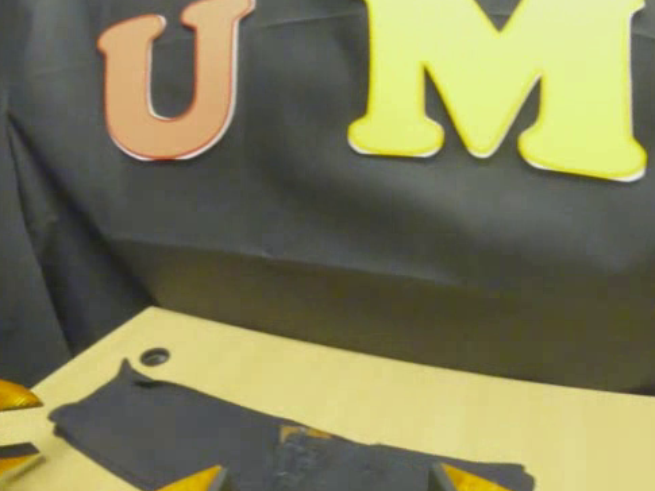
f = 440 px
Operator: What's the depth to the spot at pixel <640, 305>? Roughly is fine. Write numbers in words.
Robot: four hundred fifty-seven millimetres
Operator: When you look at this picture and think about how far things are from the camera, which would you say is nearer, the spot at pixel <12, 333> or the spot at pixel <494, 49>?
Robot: the spot at pixel <494, 49>
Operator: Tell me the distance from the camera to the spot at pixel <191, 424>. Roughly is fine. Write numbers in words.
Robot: five hundred millimetres
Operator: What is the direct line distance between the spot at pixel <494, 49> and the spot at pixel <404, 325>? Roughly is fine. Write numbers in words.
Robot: four hundred forty-eight millimetres
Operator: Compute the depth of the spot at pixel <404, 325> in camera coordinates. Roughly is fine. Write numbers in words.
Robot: six hundred sixteen millimetres
